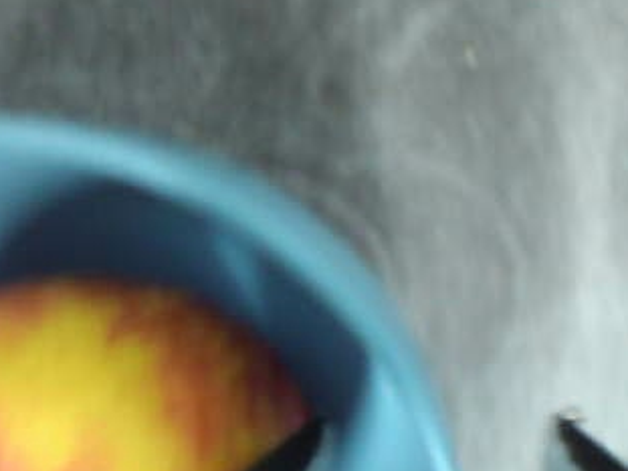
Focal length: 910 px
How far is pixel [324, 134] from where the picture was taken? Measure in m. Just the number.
0.166

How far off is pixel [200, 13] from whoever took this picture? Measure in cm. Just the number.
16.5

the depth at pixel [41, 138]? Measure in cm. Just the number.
14.1

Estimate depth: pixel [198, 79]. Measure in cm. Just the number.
16.9

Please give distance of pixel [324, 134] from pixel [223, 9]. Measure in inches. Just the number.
1.1

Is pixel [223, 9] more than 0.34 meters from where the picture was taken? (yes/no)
No

